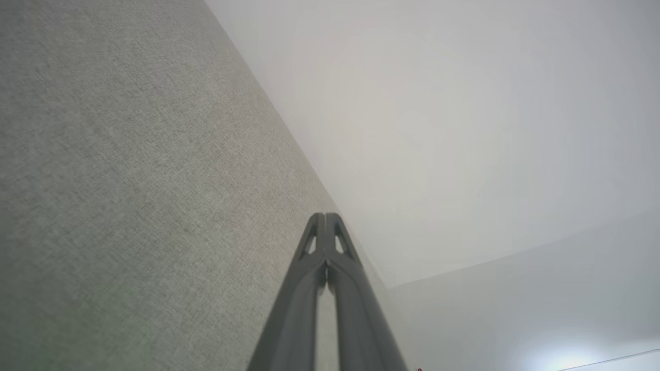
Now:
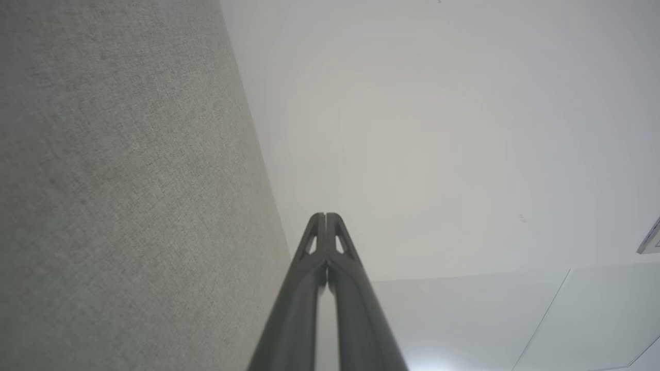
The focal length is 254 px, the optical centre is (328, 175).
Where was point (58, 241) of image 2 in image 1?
[198, 268]
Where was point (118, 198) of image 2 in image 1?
[225, 233]
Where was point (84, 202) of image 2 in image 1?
[207, 239]
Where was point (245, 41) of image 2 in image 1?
[277, 88]
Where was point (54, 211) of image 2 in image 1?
[191, 248]
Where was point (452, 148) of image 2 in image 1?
[499, 110]
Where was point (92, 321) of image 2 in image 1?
[231, 321]
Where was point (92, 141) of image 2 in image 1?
[200, 198]
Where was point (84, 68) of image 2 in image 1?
[182, 152]
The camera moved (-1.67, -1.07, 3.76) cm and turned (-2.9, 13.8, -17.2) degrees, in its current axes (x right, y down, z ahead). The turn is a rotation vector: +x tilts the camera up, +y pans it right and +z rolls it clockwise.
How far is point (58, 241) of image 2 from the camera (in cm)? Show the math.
In image 1: (198, 268)
Lens distortion: too large to triangulate
Estimated depth ≈ 11.8 cm
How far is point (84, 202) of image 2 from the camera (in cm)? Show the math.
In image 1: (207, 239)
Lens distortion: too large to triangulate
Estimated depth ≈ 13.2 cm
